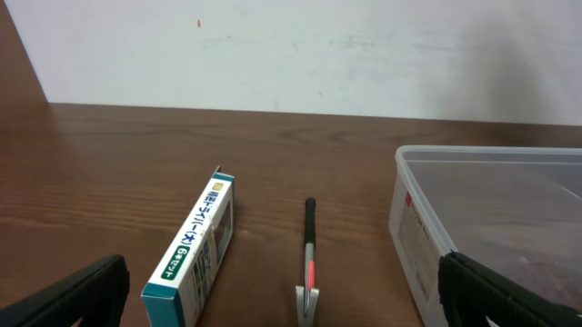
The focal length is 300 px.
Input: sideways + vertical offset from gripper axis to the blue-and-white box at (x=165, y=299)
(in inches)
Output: left: 1.4 inches; down: 0.1 inches
